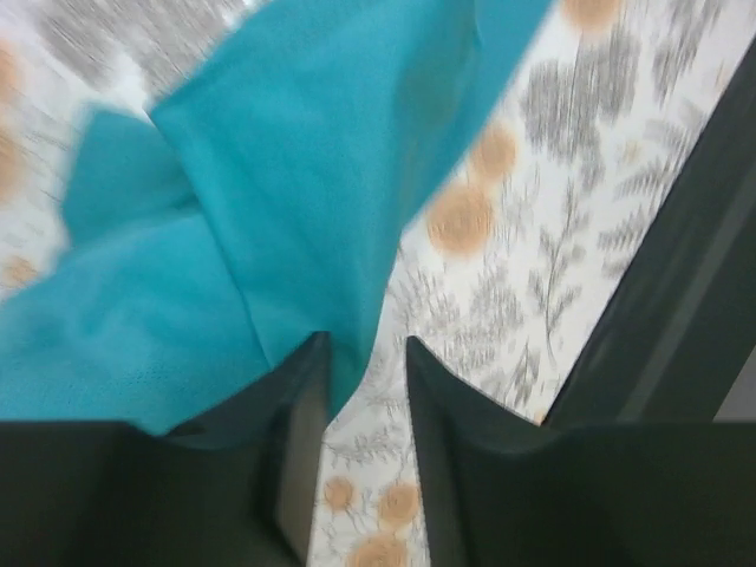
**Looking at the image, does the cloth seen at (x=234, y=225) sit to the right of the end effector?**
No

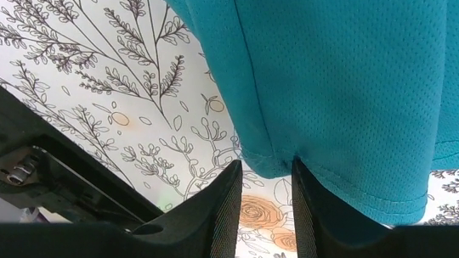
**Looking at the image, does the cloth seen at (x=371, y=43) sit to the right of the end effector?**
Yes

